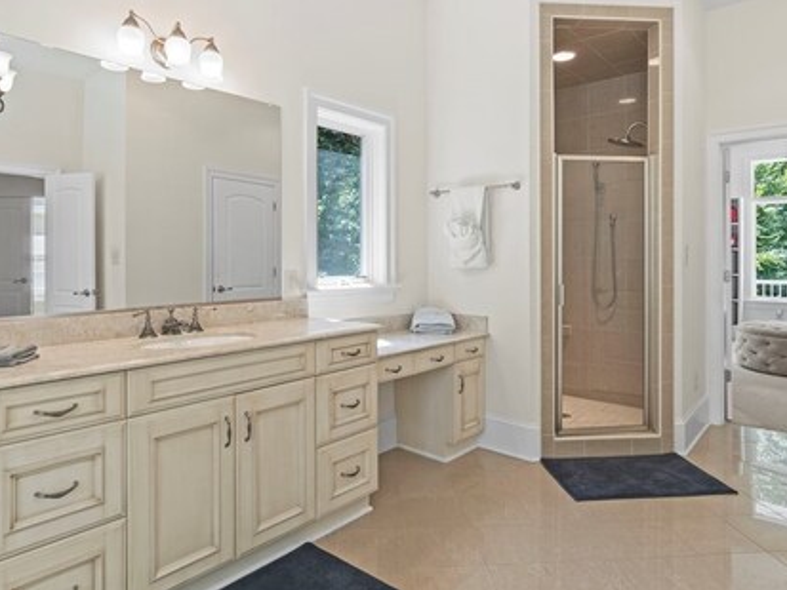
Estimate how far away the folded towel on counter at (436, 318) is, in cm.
338.0
